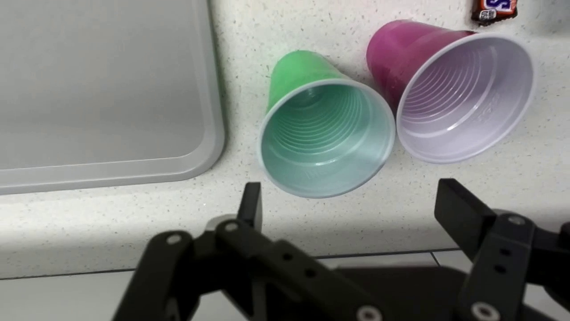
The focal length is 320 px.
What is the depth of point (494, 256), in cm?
8.8
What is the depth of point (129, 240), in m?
0.401
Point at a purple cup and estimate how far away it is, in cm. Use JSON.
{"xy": [454, 76], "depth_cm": 26.8}
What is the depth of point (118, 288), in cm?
40.8
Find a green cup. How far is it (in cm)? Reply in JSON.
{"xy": [325, 145], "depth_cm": 27.5}
